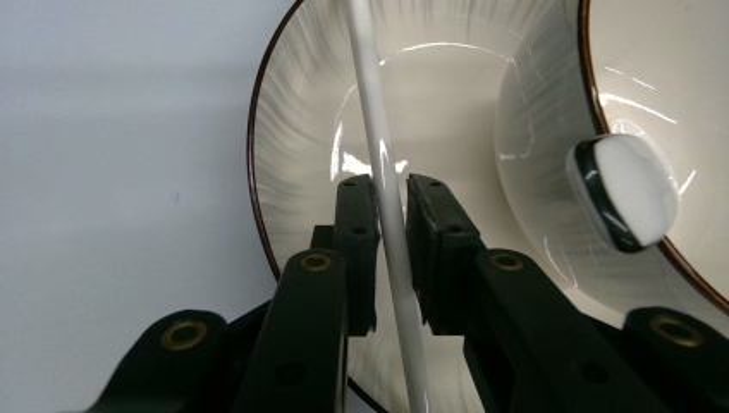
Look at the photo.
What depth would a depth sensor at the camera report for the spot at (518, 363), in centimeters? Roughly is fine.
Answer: Around 6 centimetres
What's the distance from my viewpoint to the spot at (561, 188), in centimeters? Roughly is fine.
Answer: Around 9 centimetres
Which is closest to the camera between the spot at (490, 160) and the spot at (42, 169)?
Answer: The spot at (42, 169)
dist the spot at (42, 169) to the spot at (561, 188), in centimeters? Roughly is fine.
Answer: Around 14 centimetres
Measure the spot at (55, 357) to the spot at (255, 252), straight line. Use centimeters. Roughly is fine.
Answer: Around 6 centimetres
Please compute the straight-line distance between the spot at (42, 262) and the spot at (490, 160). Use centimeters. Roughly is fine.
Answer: Around 15 centimetres
